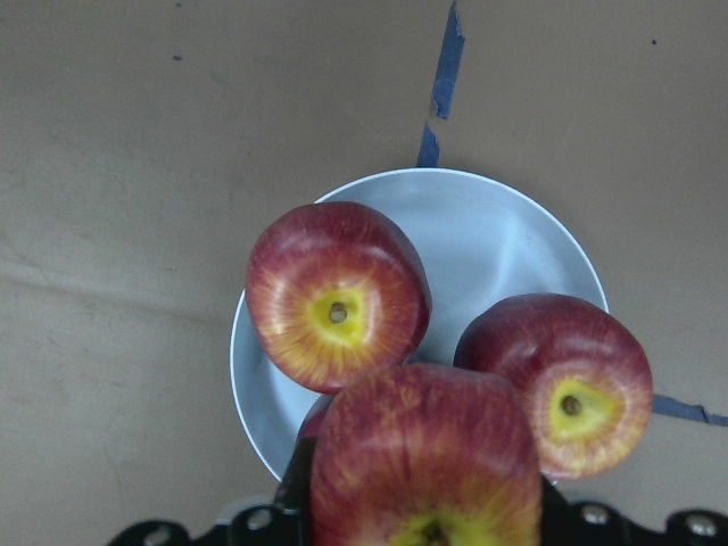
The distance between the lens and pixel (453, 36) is 25 centimetres.
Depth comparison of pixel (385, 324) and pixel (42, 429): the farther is pixel (42, 429).
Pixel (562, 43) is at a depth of 25 centimetres.
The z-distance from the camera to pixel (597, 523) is 11 centimetres.
